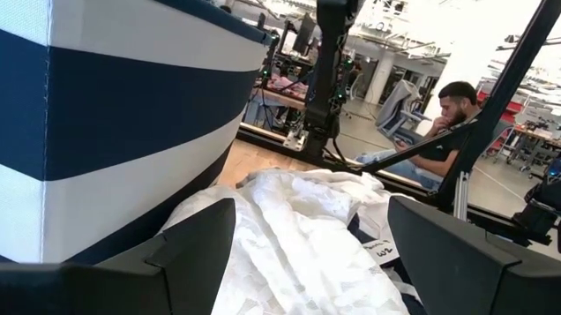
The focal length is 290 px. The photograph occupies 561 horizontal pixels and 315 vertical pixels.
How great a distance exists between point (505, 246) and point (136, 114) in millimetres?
173

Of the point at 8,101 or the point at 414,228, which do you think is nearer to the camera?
the point at 414,228

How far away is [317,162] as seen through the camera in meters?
0.769

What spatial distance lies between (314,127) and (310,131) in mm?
17

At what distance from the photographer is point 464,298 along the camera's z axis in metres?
0.066

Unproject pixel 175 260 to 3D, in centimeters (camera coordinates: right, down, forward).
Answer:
(-2.4, 2.3, 6.4)

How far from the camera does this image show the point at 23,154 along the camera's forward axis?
0.418ft

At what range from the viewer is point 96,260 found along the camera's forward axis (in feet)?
0.624

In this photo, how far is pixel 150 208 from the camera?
0.228 meters

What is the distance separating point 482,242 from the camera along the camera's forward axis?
2.59 inches

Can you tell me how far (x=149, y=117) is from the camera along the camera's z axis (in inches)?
6.90

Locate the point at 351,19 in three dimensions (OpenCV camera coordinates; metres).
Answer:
(0.147, -0.285, 0.589)

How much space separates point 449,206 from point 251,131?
0.573m

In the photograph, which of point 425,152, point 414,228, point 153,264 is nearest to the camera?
point 153,264

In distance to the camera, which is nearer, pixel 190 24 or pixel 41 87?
pixel 41 87

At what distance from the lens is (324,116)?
697 mm

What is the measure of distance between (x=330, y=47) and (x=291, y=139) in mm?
270

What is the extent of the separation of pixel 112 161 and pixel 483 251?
0.175 m

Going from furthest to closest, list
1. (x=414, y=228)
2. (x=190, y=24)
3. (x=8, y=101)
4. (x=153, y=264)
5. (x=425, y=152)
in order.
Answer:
(x=425, y=152), (x=190, y=24), (x=8, y=101), (x=414, y=228), (x=153, y=264)

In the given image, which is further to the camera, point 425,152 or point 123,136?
point 425,152

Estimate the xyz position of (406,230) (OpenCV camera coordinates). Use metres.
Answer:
(0.040, 0.024, 0.091)

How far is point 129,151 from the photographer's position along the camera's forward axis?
173 mm

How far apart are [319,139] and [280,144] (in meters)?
0.113
